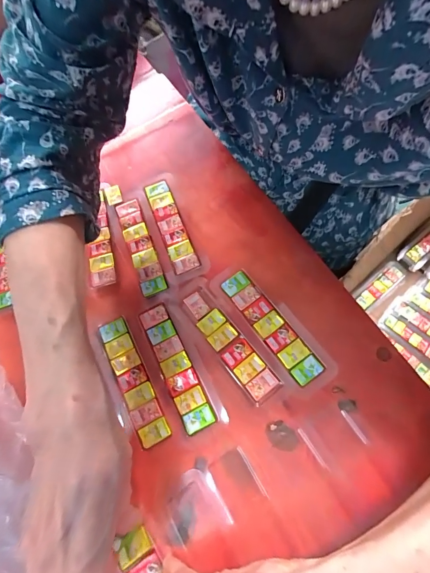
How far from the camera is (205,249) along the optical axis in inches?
12.76

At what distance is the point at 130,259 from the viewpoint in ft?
1.09

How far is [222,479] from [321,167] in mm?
278

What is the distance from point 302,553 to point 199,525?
0.08m

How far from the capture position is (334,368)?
0.881 feet

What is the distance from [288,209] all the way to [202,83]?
0.17m

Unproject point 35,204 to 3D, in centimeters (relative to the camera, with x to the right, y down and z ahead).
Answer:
(-11.9, -5.4, 20.6)

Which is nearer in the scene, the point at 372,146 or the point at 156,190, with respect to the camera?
the point at 372,146

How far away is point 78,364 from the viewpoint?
0.616 feet

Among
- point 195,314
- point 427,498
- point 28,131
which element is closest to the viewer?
point 427,498

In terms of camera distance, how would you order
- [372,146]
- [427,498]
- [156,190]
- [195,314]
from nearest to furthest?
[427,498]
[372,146]
[195,314]
[156,190]

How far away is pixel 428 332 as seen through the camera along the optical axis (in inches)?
23.59

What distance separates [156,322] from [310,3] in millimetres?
257

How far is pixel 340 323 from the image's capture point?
29.2 centimetres

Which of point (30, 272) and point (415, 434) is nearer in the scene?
point (30, 272)

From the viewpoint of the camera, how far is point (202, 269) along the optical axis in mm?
315

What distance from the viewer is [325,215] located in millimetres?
363

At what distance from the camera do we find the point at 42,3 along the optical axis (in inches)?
7.24

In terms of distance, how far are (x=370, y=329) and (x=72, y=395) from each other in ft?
0.82

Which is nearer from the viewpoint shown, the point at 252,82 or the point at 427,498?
the point at 427,498

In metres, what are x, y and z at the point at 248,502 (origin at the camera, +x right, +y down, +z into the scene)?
(0.027, 0.172, 0.247)

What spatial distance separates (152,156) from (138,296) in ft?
0.60

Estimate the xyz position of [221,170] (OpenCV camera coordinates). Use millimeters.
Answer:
(8, -140, 373)
